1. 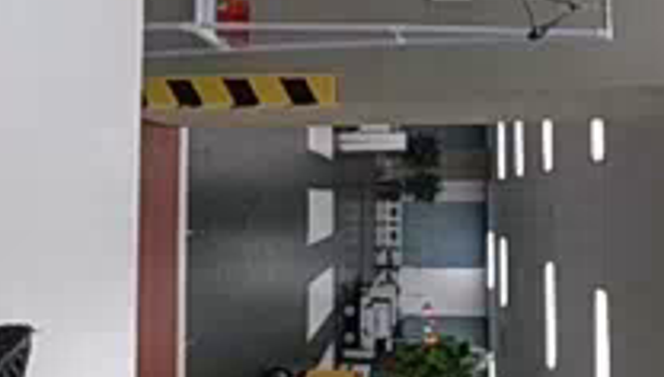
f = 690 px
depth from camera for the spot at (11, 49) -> Approximately 0.42 m
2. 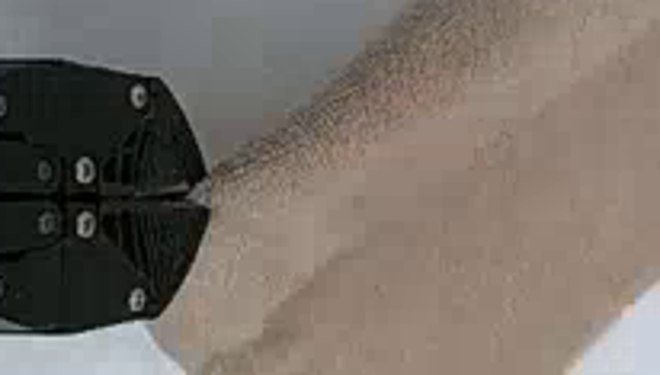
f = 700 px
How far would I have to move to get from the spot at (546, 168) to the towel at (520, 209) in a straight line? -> Approximately 0.03 m
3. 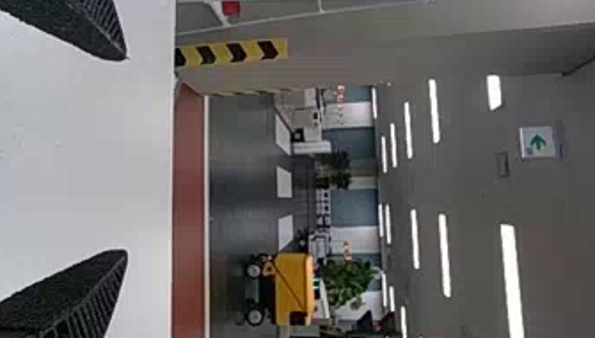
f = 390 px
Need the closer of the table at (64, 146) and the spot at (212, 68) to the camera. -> The table at (64, 146)
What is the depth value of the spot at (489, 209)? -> Approximately 4.41 m
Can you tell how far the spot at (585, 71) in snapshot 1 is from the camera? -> Approximately 2.07 m
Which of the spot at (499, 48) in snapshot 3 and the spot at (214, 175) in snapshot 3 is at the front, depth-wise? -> The spot at (499, 48) in snapshot 3
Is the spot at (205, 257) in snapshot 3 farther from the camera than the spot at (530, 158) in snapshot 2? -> Yes
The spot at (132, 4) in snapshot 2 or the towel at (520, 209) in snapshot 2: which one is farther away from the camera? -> The towel at (520, 209) in snapshot 2
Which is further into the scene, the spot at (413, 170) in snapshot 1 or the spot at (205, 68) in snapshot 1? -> The spot at (413, 170) in snapshot 1
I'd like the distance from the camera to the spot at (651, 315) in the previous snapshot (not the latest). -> Approximately 0.43 m
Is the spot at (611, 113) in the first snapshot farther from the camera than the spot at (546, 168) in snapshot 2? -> Yes
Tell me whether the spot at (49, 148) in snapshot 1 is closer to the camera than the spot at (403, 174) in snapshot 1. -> Yes
